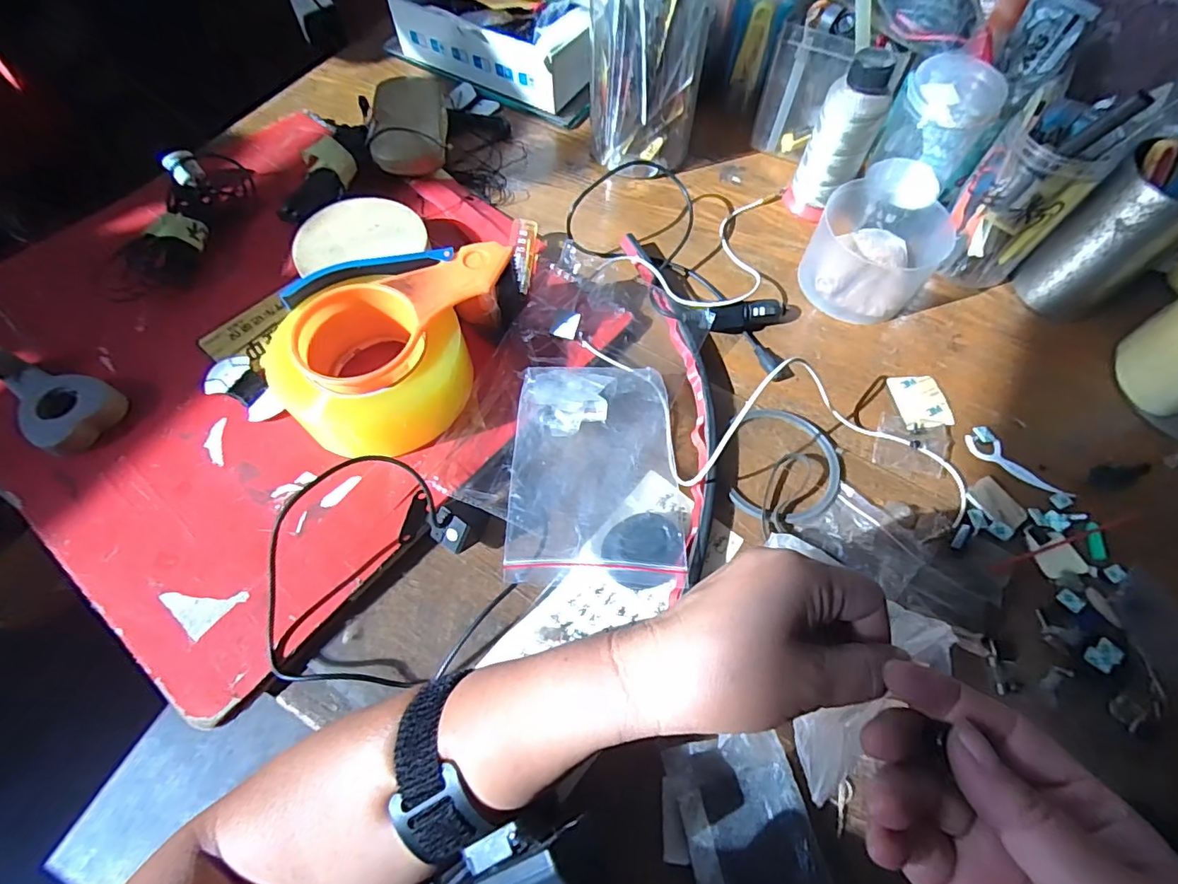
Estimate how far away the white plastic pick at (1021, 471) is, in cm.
37.7
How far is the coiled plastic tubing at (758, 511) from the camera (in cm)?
37.4
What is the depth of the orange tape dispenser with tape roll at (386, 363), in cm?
36.7
